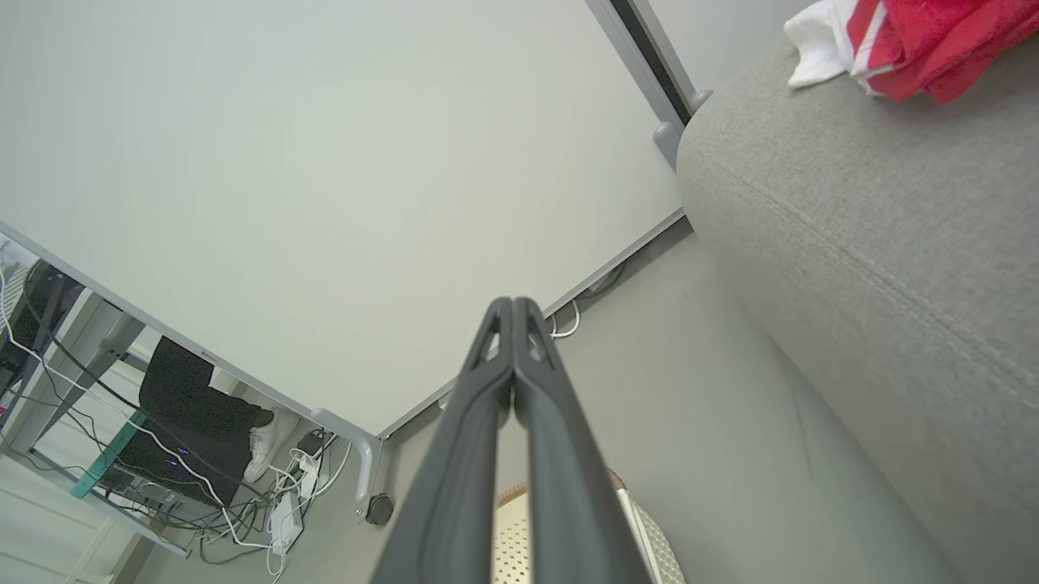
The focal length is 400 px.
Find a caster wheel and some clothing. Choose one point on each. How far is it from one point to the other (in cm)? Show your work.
Caster wheel: pixel (380, 505), depth ≈ 88.7 cm
Clothing: pixel (182, 402), depth ≈ 157.4 cm
Difference across the image ≈ 105.4 cm
Depth difference = 157.4 - 88.7 = 68.7 cm
Total distance = sqrt(difference across the image^2 + depth difference^2) = sqrt(105.4^2 + 68.7^2) = 125.8 cm
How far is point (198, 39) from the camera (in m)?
0.54
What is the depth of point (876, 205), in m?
0.21
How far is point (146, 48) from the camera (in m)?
0.54
